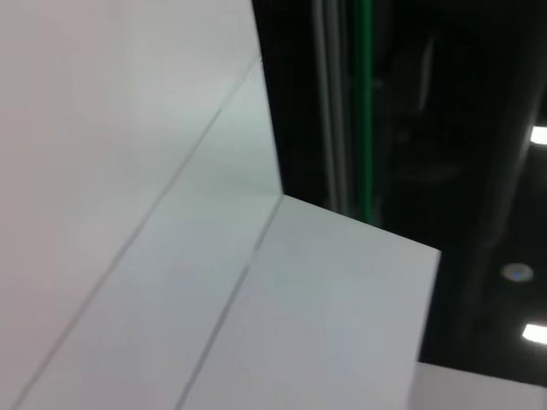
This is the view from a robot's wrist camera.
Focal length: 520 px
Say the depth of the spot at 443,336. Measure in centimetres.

401.3 cm

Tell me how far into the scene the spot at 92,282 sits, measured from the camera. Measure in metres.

0.607 m

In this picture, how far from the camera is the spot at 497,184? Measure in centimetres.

311.6 cm

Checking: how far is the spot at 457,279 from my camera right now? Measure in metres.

3.625 m

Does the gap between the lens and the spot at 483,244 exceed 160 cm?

yep

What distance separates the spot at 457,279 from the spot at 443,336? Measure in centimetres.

62.2 cm

